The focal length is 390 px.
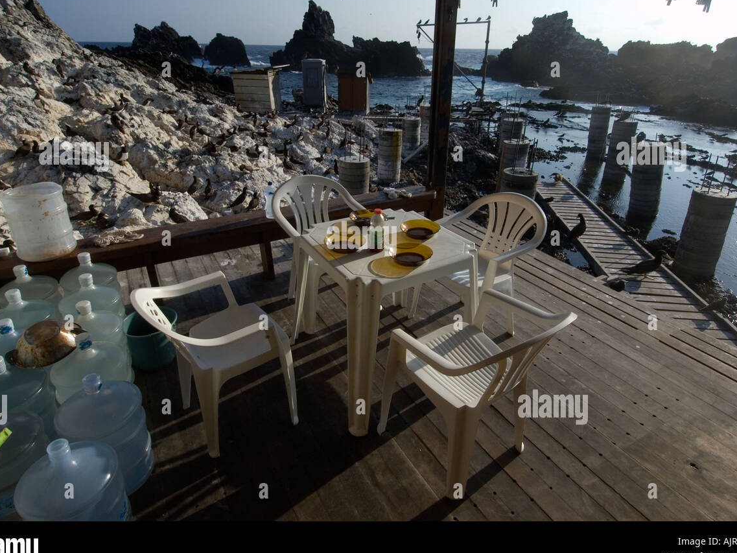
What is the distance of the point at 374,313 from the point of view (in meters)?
2.24

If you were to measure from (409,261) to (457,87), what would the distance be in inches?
2787

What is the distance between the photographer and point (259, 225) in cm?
369

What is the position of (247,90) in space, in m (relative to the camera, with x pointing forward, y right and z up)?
(18.26, -5.68, 8.75)

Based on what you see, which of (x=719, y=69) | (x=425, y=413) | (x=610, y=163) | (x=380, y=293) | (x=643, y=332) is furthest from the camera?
(x=719, y=69)

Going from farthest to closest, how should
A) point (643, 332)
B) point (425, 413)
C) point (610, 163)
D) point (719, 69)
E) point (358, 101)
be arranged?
1. point (719, 69)
2. point (610, 163)
3. point (358, 101)
4. point (643, 332)
5. point (425, 413)

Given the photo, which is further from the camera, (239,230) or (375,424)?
(239,230)

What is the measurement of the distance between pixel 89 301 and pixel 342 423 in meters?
1.83

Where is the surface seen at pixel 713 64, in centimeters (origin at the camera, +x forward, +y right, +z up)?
(5951, 5173, 3182)

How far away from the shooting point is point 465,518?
2065mm

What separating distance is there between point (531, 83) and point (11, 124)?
274 feet

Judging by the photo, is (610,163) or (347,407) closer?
(347,407)

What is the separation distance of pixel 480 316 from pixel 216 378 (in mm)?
1641

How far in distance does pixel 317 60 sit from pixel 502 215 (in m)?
20.7

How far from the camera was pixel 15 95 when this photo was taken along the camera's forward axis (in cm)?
1024

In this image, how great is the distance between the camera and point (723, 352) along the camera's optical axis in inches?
128

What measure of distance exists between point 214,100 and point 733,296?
916 inches

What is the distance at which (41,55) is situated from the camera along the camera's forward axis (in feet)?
45.1

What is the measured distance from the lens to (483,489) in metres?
2.21

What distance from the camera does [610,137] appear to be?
25.5 m

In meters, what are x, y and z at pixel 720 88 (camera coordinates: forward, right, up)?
(54.59, 48.27, 25.85)

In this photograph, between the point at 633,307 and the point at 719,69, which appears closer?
the point at 633,307

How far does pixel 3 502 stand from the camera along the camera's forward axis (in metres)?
1.79
